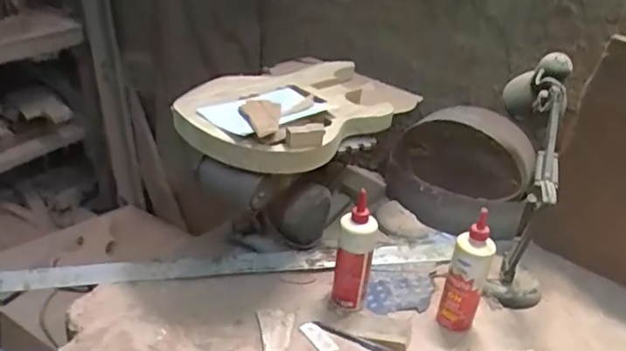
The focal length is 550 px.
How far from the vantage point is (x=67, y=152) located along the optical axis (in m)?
1.835

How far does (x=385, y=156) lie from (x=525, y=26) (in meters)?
0.541

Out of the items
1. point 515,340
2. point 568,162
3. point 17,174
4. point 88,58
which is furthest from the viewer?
point 17,174

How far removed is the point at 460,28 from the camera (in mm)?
1194

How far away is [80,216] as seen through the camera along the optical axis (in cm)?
167.2

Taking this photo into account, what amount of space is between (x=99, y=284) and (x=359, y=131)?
1.797 feet

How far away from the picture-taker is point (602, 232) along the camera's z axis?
1.144 m

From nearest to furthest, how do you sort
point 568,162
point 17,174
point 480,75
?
point 568,162 → point 480,75 → point 17,174

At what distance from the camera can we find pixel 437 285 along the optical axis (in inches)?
42.87

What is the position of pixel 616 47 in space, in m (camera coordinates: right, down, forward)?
(0.522, -0.220, 0.938)

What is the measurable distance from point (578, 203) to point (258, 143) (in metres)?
0.718

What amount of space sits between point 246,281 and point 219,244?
16.2 cm

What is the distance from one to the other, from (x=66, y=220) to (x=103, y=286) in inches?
32.04

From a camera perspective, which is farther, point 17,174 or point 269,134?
point 17,174

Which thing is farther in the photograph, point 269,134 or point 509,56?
point 509,56

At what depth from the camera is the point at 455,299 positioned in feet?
3.167

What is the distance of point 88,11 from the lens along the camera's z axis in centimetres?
141.4

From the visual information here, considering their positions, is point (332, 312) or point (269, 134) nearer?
point (269, 134)

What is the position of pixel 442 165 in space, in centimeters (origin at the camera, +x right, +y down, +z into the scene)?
(33.4, -2.6, 140.5)

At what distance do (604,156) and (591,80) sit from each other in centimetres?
16.2

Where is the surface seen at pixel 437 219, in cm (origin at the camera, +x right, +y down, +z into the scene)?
(28.6, 10.1, 125.2)

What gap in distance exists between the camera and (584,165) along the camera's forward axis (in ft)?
3.592

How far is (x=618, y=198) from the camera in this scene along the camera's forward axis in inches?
43.42
